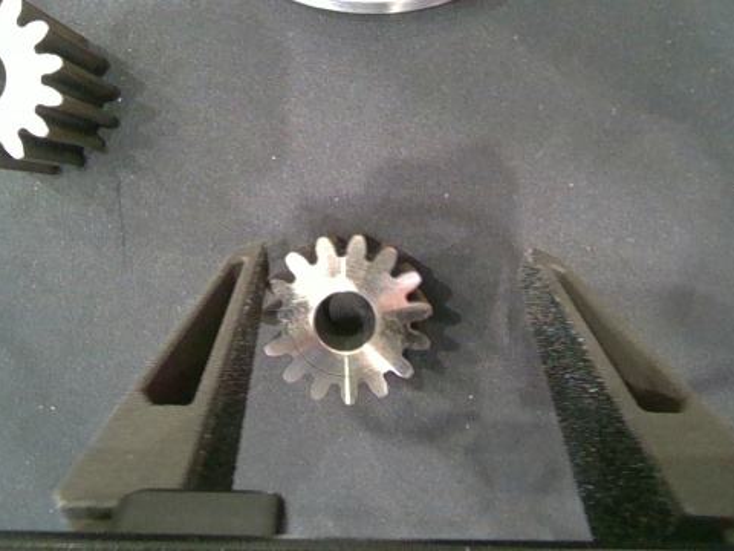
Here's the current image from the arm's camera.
Prompt: Say whether the spot at (320, 499) sits closer to the lens than the spot at (161, 505) does. Yes or no?
Response: no

Prompt: Taking 2.3 in as the threshold, is the spot at (214, 352) beyond it from the camera? Yes or no?
Response: yes

Prompt: What's the depth of the spot at (490, 380) in this frame?
Response: around 5.9 in

Prompt: camera to the spot at (717, 23) distance pls
Response: around 5.3 in

Prompt: Distance of the spot at (442, 456) from camera < 3.1 in? Yes or no?
Response: no

Prompt: Compute the depth of the spot at (433, 479) in camera coordinates.
Response: around 6.0 in

